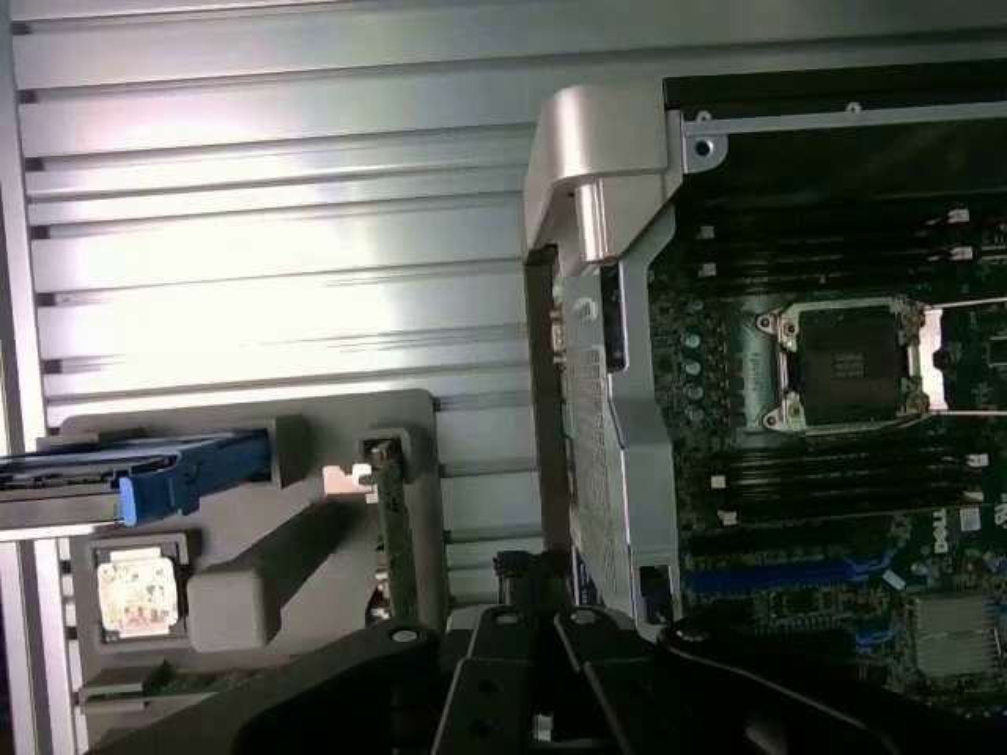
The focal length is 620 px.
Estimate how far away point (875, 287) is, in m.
0.352
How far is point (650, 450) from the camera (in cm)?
20.1
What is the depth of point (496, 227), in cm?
36.6
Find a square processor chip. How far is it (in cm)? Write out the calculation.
Pixel: (852, 357)
Edges: (847, 309), (854, 422)
Apparent span = sqrt((854 - 847)^2 + (422 - 309)^2) = 113 px
True span: about 6.5 cm
Depth = focal length * true span / apparent span = 620 * 6.5 / 113 = 35.7 cm
